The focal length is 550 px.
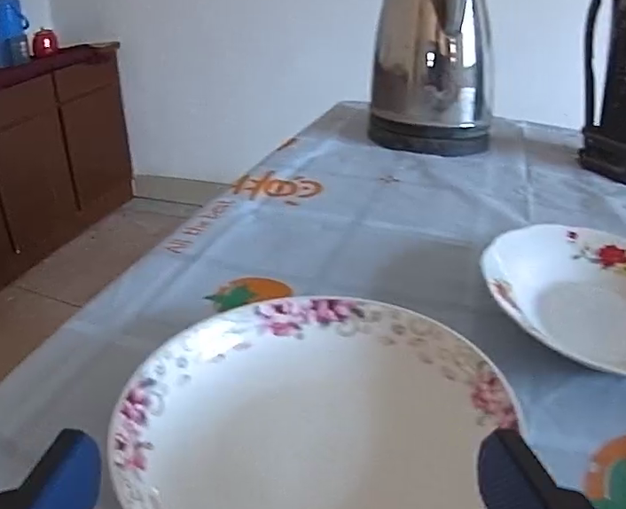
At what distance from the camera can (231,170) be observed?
2379 mm

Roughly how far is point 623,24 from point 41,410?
2.171 feet

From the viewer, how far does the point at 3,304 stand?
5.917 feet

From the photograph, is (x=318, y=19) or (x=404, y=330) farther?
(x=318, y=19)

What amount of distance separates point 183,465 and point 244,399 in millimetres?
51

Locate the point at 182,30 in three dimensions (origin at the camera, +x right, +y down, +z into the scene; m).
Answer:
(-0.544, -0.961, 2.127)

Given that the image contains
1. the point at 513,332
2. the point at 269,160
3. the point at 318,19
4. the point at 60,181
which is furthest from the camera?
the point at 60,181

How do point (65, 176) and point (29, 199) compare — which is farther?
point (65, 176)

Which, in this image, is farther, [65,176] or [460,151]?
[65,176]

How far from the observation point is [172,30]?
2139 millimetres

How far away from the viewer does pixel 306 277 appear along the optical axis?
386 mm

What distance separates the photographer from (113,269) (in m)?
2.019

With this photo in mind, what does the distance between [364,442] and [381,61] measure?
1.671 feet

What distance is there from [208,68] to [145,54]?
1.094 ft

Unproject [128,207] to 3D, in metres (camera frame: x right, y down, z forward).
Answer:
(-0.889, -0.232, 2.509)

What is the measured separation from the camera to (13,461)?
0.230 m

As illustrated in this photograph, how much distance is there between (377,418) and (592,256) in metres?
0.234

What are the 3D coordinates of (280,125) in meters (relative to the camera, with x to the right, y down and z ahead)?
(-0.130, -0.531, 2.185)

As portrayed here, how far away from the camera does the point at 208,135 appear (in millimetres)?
2332

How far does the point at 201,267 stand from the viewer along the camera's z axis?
1.302 ft

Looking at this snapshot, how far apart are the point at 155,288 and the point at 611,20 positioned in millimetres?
575

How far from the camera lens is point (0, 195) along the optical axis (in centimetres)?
180.7

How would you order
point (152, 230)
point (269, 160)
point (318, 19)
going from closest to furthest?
point (269, 160) < point (318, 19) < point (152, 230)
